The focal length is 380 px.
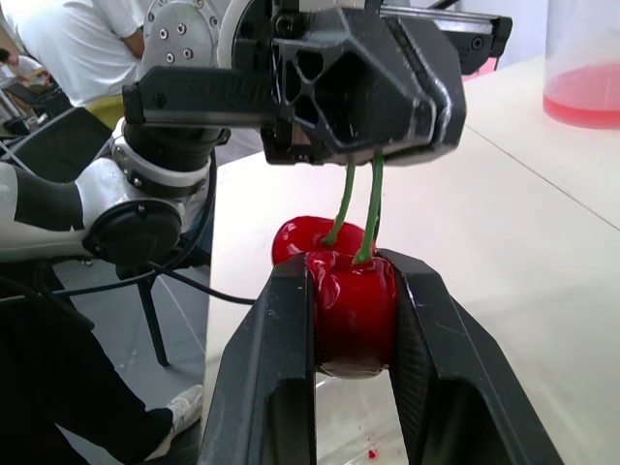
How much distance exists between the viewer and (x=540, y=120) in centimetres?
50.1

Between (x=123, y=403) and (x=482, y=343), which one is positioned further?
(x=123, y=403)

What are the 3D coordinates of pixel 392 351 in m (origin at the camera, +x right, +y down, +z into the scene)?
(0.016, 0.024, 0.076)

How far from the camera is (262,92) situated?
4.92 inches

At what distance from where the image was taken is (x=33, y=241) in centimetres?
23.4

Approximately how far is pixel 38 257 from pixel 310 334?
256 millimetres

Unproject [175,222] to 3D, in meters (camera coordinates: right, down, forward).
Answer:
(-0.096, -0.008, 0.267)

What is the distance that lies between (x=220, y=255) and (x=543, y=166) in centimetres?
39.2

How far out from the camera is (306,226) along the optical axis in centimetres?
10.4

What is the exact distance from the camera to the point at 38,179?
23.9 cm

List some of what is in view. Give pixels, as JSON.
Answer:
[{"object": "stem", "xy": [372, 204]}]

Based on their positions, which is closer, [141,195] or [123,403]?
[141,195]

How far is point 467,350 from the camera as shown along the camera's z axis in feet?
0.200

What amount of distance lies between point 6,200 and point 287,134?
19.5 cm

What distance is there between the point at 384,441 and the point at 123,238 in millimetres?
218

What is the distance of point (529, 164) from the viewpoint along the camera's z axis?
0.435m

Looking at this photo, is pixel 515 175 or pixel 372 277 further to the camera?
pixel 515 175

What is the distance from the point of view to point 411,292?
0.072m
